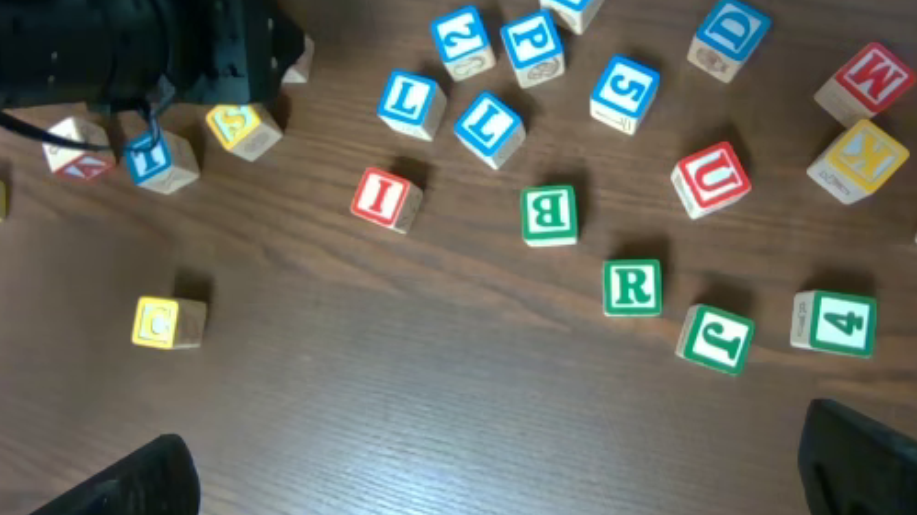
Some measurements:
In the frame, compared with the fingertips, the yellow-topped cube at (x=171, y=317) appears higher.
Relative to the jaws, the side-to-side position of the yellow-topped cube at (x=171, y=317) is 19 cm left.
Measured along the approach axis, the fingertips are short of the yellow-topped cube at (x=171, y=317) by 25 cm.
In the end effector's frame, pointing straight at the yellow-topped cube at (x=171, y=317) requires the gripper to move down.
